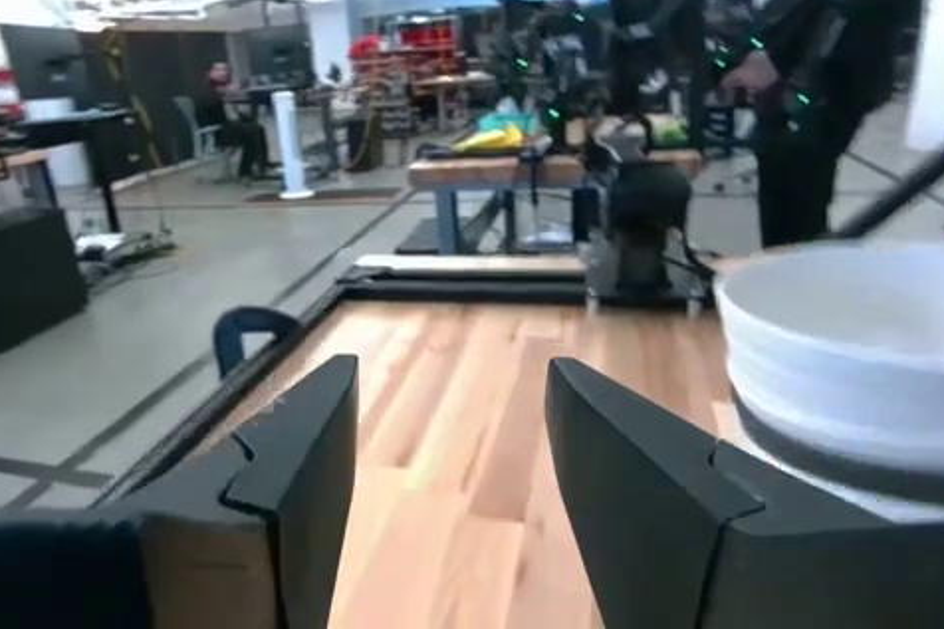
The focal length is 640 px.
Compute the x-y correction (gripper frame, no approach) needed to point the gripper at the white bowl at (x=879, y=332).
218 mm right, 74 mm down
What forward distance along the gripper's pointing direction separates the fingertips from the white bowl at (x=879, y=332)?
About 184 mm
